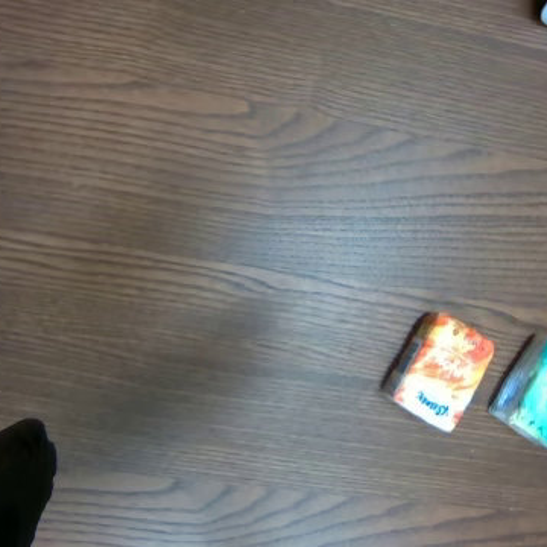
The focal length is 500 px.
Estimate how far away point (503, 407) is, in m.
0.379
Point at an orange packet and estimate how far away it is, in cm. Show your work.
Pixel: (433, 380)
Edges: (415, 414), (465, 323)
Apparent size = sqrt((465 - 415)**2 + (414 - 323)**2) = 104 px
Real size ~ 7.4 cm
Distance from the camera = focal length * real size / apparent size = 500 * 7.4 / 104 = 35.6 cm
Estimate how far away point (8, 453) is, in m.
0.082
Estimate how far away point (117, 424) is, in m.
0.355
